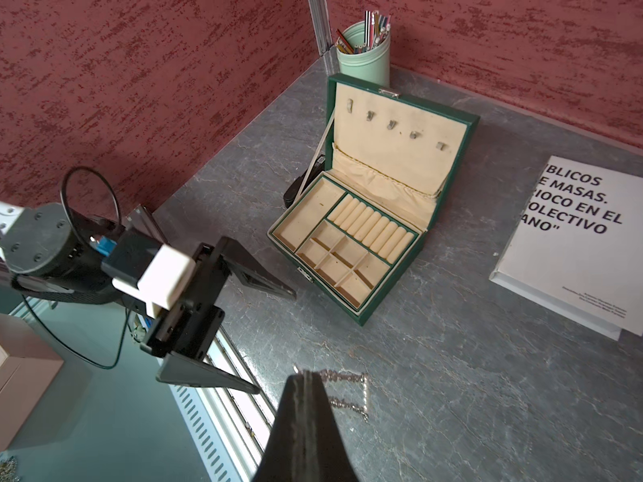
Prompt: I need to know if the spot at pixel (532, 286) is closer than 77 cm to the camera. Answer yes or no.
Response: Yes

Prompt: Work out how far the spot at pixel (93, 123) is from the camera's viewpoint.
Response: Approx. 54.5 cm

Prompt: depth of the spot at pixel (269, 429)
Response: Approx. 43.1 cm

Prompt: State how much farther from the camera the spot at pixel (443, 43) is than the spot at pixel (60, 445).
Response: Approx. 13.7 cm

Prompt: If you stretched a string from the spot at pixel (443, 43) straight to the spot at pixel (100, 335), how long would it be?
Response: Approx. 97.3 cm

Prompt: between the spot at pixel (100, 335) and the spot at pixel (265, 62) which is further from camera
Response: The spot at pixel (265, 62)

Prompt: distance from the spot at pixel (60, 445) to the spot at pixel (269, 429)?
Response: Approx. 42.0 cm

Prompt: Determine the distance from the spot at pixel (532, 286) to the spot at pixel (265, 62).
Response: Approx. 78.7 cm

